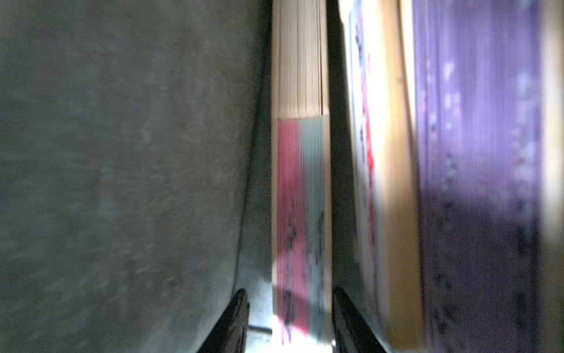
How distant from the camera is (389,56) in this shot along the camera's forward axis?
66mm

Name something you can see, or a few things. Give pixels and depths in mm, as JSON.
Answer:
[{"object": "pink fan", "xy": [300, 199], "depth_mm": 92}]

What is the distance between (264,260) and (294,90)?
8.7 cm

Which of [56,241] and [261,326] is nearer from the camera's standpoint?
[56,241]

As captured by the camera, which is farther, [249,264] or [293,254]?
[249,264]

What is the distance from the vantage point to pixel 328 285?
87 millimetres

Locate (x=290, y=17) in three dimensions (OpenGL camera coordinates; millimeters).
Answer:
(3, 75, -97)

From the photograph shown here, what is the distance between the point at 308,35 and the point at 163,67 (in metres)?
0.066

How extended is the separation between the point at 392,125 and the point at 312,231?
0.167 ft

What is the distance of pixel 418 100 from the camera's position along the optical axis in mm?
63

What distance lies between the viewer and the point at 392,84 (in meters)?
0.065

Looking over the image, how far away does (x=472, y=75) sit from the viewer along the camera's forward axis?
0.052 meters

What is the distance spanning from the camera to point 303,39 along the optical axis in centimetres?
9.4

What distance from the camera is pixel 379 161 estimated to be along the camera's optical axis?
0.222 feet

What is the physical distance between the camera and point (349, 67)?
8.9 centimetres

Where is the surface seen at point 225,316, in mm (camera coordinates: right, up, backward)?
(-22, -47, -75)

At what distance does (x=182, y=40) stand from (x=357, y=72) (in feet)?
0.216

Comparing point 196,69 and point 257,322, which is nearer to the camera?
point 196,69
